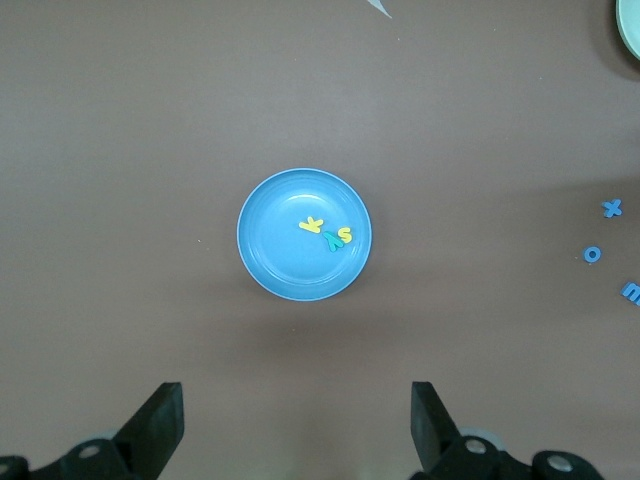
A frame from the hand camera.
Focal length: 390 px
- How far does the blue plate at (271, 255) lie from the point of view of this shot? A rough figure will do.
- 59cm
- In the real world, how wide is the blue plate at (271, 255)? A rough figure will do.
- 20cm
